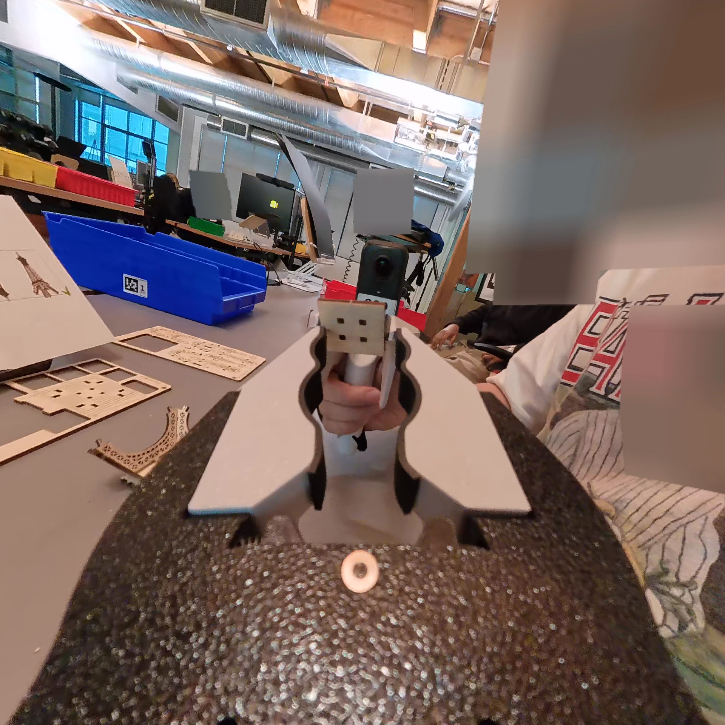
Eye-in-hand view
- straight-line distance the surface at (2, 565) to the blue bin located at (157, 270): 17.8 inches
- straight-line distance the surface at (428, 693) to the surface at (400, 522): 8.7 inches
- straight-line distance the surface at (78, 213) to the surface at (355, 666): 95.8 inches
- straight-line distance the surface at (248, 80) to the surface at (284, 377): 255.3 inches
